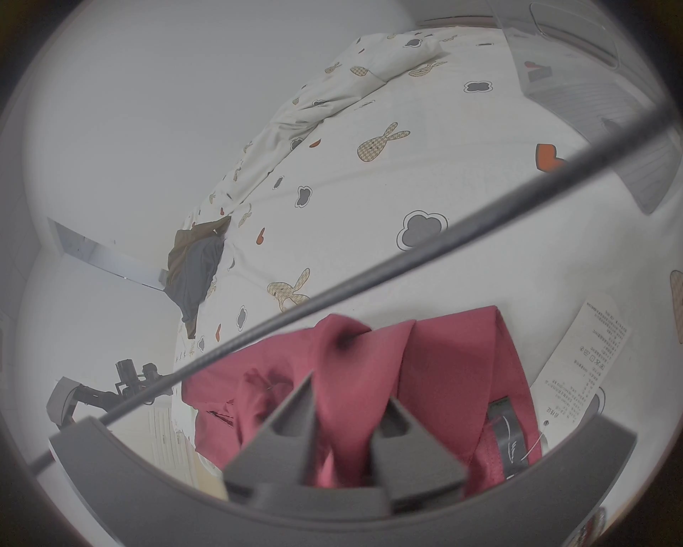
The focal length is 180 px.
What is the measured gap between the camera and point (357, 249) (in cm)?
19.4

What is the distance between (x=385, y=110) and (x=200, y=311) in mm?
769

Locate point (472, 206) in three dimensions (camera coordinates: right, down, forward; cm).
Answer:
(11.1, -5.7, 13.0)

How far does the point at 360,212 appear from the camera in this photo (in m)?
0.210

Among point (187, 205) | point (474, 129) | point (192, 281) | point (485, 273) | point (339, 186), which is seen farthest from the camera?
point (187, 205)

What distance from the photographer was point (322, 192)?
0.278 meters

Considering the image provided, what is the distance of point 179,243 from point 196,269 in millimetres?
188

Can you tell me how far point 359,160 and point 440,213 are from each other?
166mm

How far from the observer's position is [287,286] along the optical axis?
0.252m

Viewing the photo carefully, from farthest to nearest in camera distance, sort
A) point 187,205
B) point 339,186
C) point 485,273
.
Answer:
point 187,205, point 339,186, point 485,273

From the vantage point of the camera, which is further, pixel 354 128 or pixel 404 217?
pixel 354 128

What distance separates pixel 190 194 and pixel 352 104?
1307 mm

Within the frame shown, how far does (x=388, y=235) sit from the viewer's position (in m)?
0.176

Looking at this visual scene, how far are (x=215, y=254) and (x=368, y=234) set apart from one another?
61.0 centimetres

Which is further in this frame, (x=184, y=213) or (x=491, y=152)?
(x=184, y=213)

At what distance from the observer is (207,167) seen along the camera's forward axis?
2.986ft

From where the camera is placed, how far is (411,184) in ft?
0.582

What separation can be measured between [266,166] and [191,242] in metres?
0.396

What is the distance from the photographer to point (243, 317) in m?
0.318

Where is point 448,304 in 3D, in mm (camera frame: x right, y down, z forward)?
(78, 22, 122)

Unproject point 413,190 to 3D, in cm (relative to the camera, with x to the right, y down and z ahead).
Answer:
(7.5, -8.6, 17.2)

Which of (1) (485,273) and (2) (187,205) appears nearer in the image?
(1) (485,273)

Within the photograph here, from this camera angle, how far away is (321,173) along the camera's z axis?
0.997 feet
